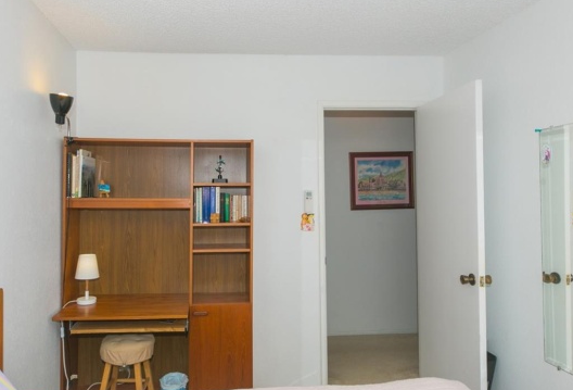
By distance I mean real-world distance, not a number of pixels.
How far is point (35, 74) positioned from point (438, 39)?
8.35ft

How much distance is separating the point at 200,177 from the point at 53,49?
1270 millimetres

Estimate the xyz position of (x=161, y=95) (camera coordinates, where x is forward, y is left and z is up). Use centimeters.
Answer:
(327, 91, 72)

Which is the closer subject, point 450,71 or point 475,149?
point 475,149

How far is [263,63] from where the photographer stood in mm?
3423

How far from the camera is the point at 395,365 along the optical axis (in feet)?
13.5

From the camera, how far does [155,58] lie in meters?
3.26

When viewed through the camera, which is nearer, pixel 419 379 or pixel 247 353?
pixel 419 379

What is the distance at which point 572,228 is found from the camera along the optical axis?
2.41 metres

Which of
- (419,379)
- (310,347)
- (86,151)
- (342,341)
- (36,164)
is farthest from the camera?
(342,341)

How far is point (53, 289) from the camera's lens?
2.66 meters

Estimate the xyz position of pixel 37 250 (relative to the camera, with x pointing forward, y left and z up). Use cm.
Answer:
(240, 135, -30)

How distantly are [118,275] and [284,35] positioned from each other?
1.96m

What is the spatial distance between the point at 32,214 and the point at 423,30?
2.57m

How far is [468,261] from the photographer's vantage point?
2853mm

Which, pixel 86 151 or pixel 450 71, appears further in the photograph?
pixel 450 71

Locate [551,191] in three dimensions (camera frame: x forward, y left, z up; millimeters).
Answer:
(2538, -1324, 20)

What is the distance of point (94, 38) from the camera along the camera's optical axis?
289 cm

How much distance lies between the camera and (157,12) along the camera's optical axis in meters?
2.52

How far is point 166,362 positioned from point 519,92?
2814 mm

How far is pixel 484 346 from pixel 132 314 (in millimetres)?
1961

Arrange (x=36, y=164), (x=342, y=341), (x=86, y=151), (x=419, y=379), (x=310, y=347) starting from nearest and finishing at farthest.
(x=419, y=379) < (x=36, y=164) < (x=86, y=151) < (x=310, y=347) < (x=342, y=341)

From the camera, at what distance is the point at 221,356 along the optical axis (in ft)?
9.92
